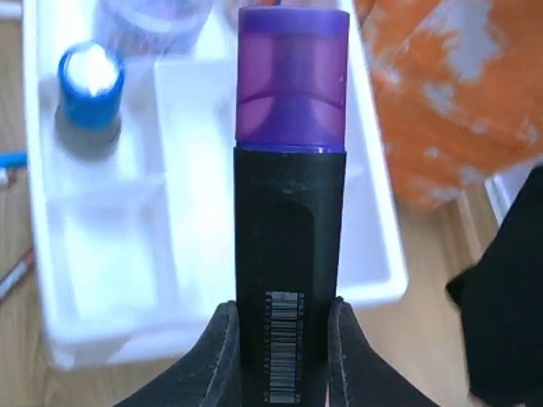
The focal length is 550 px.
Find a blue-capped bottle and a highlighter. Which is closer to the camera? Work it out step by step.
Blue-capped bottle: pixel (90, 68), depth: about 23.7 cm
Highlighter: pixel (290, 47), depth: about 12.2 cm
Comparison: 12.2 < 23.7
Answer: highlighter
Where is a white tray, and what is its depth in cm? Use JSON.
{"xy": [134, 228], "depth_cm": 28.8}
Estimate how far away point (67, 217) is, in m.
0.270
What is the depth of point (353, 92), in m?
0.300
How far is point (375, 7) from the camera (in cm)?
36.1
